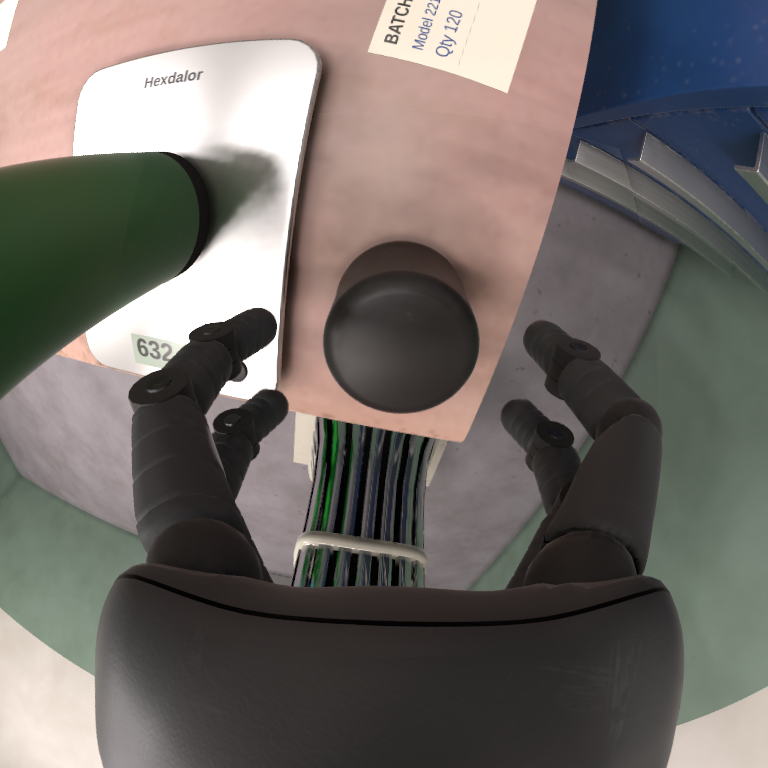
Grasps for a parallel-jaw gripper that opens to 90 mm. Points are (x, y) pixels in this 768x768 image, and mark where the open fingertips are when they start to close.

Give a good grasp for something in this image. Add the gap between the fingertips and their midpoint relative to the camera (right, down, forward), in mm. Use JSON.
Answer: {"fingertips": [[312, 322], [490, 323]], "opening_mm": 89, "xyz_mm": [8, -30, 168]}

